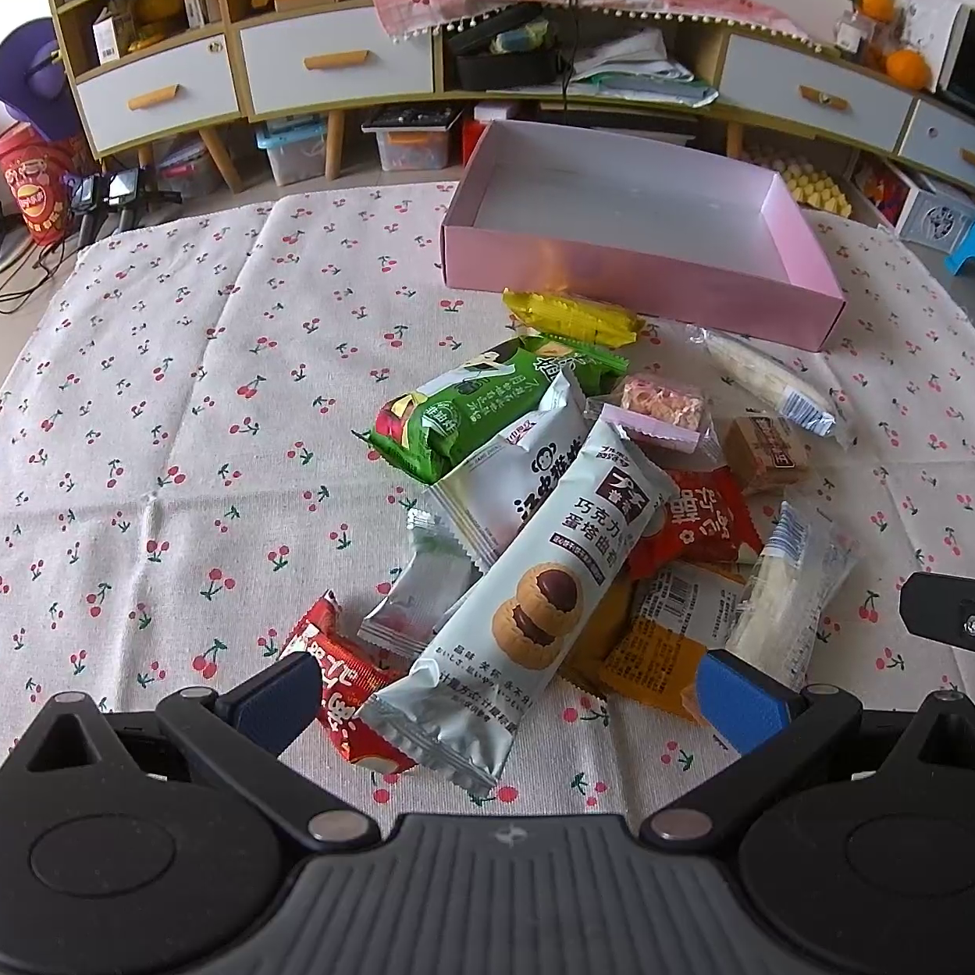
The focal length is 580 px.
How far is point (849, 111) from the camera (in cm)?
83.7
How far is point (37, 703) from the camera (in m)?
0.197
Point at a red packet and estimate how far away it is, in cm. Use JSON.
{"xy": [706, 523], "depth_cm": 23.1}
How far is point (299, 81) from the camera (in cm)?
80.9
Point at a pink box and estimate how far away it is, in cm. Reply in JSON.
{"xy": [650, 227], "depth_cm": 39.3}
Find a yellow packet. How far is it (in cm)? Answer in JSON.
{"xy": [689, 604], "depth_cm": 22.7}
